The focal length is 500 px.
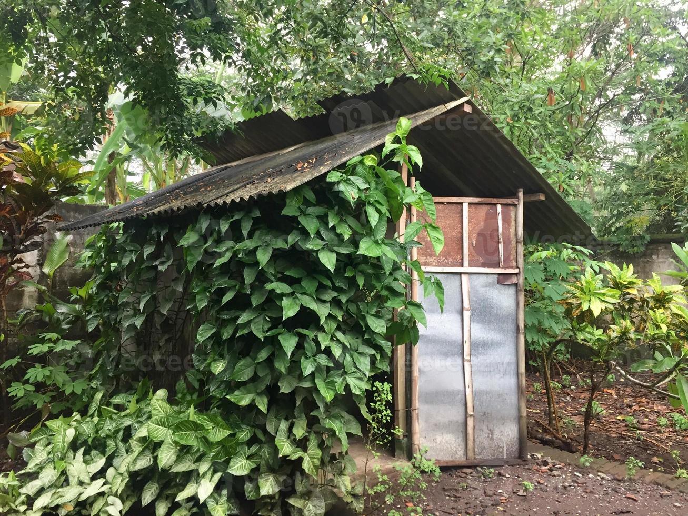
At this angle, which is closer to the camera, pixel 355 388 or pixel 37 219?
pixel 355 388

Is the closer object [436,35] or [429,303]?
[429,303]

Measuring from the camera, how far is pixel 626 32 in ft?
23.7

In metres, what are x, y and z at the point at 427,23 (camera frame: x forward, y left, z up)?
(6.44, -1.07, 2.98)

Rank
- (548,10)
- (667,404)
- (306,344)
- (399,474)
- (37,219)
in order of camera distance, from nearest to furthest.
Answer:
(306,344), (399,474), (37,219), (667,404), (548,10)

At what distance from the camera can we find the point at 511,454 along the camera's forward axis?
462cm

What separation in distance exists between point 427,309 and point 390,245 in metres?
1.22

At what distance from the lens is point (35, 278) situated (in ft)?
19.1

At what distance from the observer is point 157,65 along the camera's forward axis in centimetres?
471

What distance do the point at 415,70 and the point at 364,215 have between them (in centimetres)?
214

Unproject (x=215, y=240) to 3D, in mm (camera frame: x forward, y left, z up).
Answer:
(3516, 898, 123)

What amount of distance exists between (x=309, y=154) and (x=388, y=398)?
6.58ft

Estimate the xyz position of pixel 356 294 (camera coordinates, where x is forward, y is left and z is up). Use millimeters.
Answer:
(3705, -93, -268)

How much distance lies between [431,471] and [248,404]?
174cm

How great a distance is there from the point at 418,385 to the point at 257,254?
2020 millimetres

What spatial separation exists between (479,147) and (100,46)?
371 centimetres

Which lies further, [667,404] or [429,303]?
[667,404]

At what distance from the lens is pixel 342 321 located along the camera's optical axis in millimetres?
3518

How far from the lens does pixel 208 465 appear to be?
319cm

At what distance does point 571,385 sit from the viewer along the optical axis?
297 inches

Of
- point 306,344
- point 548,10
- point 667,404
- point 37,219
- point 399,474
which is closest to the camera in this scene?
point 306,344

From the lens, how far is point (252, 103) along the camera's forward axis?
6.28 m

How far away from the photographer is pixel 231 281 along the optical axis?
10.9ft
